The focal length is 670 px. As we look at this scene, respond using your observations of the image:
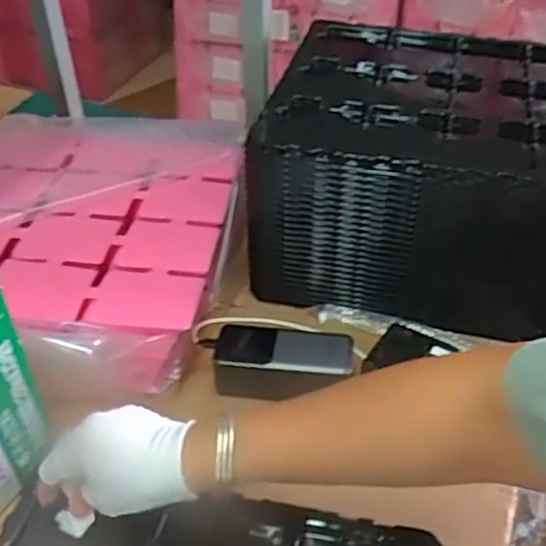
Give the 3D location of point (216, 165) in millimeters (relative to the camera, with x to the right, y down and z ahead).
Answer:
(-66, -124, 787)

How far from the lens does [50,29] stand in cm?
97.4

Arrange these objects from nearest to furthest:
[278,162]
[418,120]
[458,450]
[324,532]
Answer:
[458,450] → [324,532] → [278,162] → [418,120]

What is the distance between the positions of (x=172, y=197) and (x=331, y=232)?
185mm

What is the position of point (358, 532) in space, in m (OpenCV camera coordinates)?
(0.066, 0.200, 0.506)

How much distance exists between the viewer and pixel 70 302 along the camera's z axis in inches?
24.39

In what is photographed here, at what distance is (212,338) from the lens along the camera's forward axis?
0.67 metres

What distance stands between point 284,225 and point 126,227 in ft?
0.54

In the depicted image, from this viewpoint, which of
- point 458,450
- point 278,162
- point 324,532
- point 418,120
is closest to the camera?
point 458,450

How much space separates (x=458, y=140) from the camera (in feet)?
2.18

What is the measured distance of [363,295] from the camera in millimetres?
745

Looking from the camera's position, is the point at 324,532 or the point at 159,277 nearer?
the point at 324,532

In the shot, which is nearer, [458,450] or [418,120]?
[458,450]

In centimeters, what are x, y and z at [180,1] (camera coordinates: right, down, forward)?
(-27.6, -80.8, 204.1)

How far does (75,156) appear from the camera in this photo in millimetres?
807

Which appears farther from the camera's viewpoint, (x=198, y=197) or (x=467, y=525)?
(x=198, y=197)

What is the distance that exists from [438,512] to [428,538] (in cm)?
4.9

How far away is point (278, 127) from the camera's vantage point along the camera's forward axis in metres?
0.68

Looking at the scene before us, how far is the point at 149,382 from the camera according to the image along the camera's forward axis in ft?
2.06

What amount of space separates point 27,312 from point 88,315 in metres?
0.06

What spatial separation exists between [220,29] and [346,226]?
163.4cm

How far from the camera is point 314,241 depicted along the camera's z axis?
0.72 meters

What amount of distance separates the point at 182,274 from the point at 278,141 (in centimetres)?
15.8
